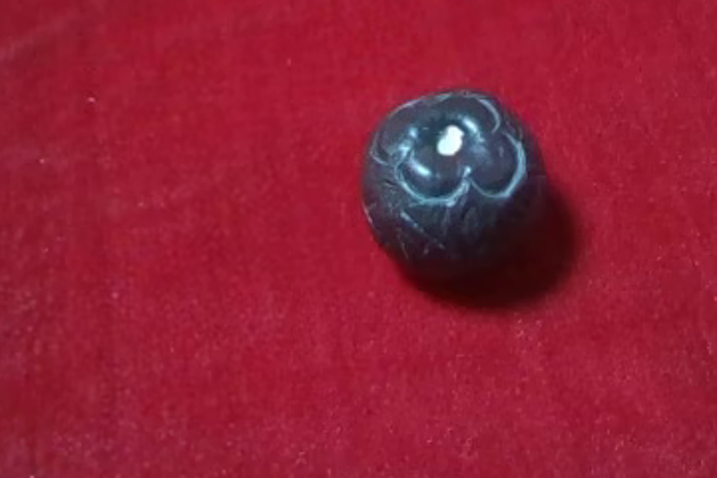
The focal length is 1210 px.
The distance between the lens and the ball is 36.0 centimeters.
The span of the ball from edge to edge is 5.6 centimeters.
